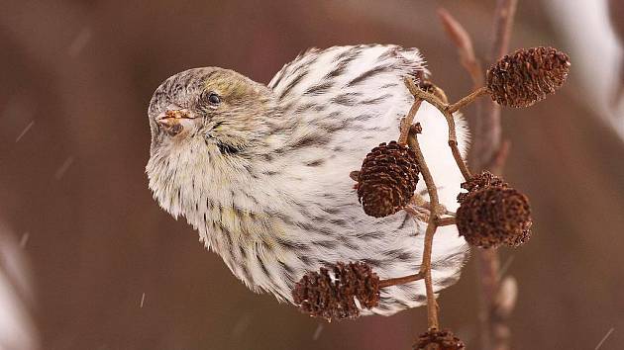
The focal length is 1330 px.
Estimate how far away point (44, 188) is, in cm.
35.9
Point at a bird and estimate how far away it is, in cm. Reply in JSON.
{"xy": [303, 168], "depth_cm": 28.4}
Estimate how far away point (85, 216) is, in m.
0.355
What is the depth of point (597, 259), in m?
0.357
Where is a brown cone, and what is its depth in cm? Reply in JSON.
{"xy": [338, 291], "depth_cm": 22.9}
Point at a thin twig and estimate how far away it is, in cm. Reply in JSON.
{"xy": [430, 229], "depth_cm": 23.2}
